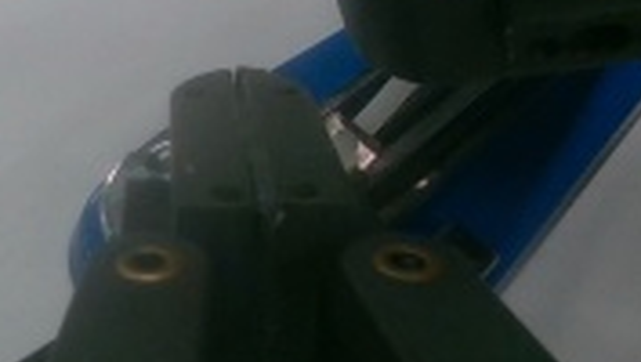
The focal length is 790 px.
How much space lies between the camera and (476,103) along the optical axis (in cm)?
13.6

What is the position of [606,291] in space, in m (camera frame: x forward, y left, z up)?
(0.154, -0.049, -0.019)

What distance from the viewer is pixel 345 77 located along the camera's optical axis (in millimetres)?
151

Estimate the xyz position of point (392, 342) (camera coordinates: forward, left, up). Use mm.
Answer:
(51, -4, -10)

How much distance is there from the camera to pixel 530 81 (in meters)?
0.150

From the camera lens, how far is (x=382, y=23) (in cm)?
9.0

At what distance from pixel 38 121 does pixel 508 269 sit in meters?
0.089

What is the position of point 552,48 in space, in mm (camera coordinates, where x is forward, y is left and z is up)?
(88, -24, 14)

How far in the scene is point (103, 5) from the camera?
0.169 m

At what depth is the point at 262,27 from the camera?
6.95 inches

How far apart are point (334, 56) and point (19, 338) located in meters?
0.079

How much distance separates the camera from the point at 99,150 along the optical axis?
5.78 inches

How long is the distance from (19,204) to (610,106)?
0.116m

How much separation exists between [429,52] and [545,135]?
7.2 cm

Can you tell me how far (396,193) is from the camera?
0.392ft

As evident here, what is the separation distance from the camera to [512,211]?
146 mm
